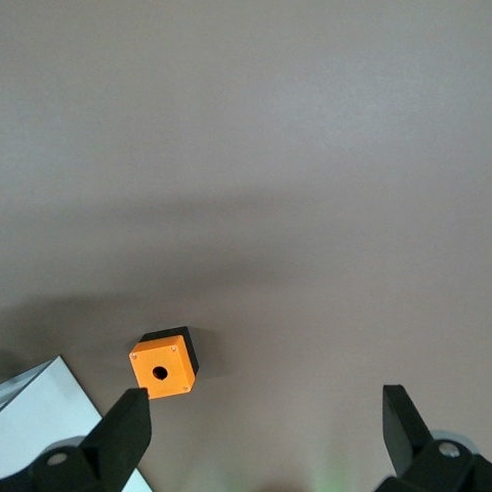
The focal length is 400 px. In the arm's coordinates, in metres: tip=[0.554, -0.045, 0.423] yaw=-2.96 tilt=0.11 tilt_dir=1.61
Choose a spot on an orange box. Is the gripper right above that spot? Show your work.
Orange box: pixel (163, 358)
Going straight down, the gripper lands at: (286, 221)
Offset right in the image ~ -0.176 m
Offset up in the image ~ -0.185 m
Image right, in the arm's axes = (cos(yaw), sin(yaw)) = (cos(-2.96), sin(-2.96)) = (-0.984, -0.181)
Image up, in the arm's axes = (-sin(yaw), cos(yaw)) = (0.181, -0.984)
Move = offset right * image right + offset up * image up = -0.176 * (-0.984, -0.181) + (-0.185) * (0.181, -0.984) = (0.140, 0.214) m
Target = tip + move = (0.554, -0.045) + (0.140, 0.214) = (0.694, 0.169) m
Length of the move = sqrt(0.140**2 + 0.214**2) = 0.256 m
Lined up (within 0.02 m)? 0.256 >= 0.02, so no
